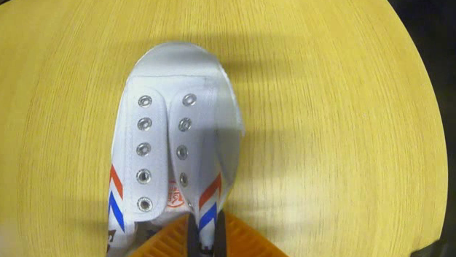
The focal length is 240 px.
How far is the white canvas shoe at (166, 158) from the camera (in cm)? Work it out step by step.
Physical size ≈ 8.3 cm
Endpoints: (111, 154), (238, 164)
Apparent size = √((238 - 111)² + (164 - 154)²) = 127 px
Distance = focal length × physical size / apparent size = 240 × 8.3 / 127 = 15.7 cm
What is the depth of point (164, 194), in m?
0.134
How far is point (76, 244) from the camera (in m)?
0.169
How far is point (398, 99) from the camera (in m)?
0.193
